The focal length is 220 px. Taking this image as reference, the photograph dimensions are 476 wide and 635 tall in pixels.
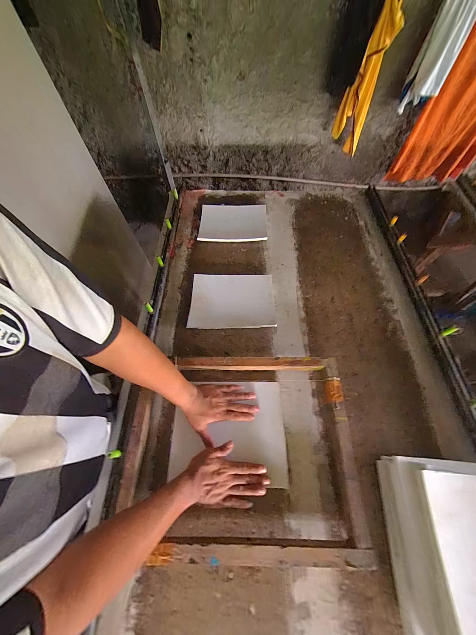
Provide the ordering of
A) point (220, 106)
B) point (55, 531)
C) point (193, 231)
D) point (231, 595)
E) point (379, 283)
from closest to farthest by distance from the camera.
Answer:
point (55, 531), point (231, 595), point (379, 283), point (193, 231), point (220, 106)

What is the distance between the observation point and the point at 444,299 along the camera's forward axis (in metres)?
1.498

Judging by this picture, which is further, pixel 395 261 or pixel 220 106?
pixel 220 106

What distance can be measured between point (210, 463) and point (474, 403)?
63.4 cm

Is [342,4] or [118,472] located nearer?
[118,472]

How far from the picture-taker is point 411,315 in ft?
2.244

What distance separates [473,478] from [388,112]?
1634 millimetres

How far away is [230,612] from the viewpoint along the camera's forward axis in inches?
16.18

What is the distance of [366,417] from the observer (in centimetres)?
56.9

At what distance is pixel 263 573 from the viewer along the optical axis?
1.434ft

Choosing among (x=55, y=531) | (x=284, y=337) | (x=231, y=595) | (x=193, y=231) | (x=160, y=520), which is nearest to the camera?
(x=55, y=531)

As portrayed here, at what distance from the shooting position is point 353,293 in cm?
73.5

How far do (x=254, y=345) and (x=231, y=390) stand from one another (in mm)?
153

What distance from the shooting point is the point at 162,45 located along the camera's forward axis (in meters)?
1.047

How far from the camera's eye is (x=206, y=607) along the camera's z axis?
0.413m

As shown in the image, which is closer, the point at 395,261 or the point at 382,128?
the point at 395,261

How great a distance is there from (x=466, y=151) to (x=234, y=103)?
135.6 cm

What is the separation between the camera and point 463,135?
1.225 metres

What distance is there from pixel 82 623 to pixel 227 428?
344mm

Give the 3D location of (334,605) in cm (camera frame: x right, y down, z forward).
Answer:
(17.9, 53.3, 41.3)

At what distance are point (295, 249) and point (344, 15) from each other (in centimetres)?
102.9

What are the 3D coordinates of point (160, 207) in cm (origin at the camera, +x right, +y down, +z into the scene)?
(-53.7, -76.2, 155.4)

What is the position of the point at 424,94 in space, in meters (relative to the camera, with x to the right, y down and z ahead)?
(0.843, -1.006, 1.019)
